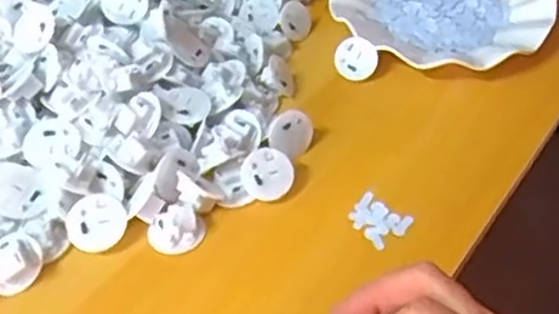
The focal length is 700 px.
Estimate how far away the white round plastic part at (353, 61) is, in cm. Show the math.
Endpoints: (333, 59), (379, 59)
Physical size ~ 3.6 cm
Size in the image = 379 - 333 = 46 px
Depth = focal length * physical size / size in the image = 700 * 3.6 / 46 = 54.8 cm
